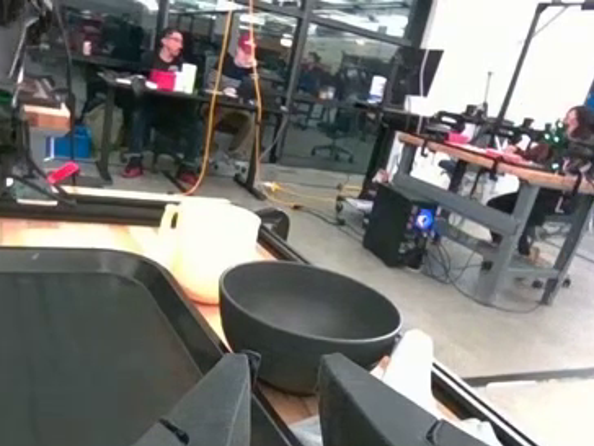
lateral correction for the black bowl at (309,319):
right
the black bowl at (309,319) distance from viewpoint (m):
0.495
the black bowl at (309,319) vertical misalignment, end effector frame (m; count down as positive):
0.141
